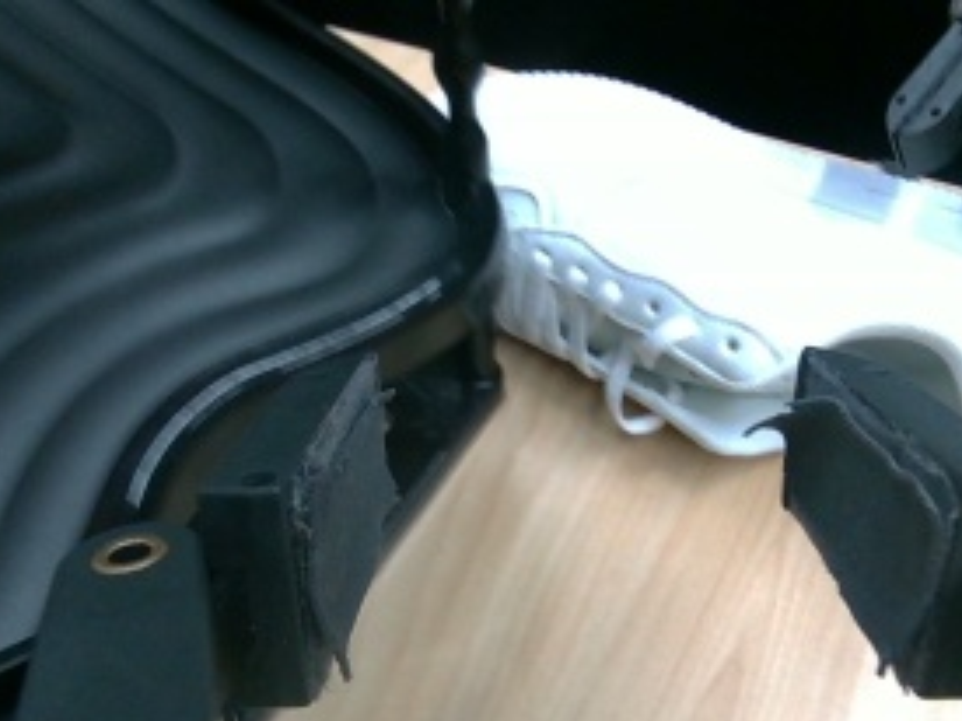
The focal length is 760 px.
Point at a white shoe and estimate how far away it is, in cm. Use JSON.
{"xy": [718, 250], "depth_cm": 26.3}
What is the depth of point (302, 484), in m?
0.078
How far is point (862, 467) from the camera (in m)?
0.090
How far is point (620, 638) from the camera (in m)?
0.260
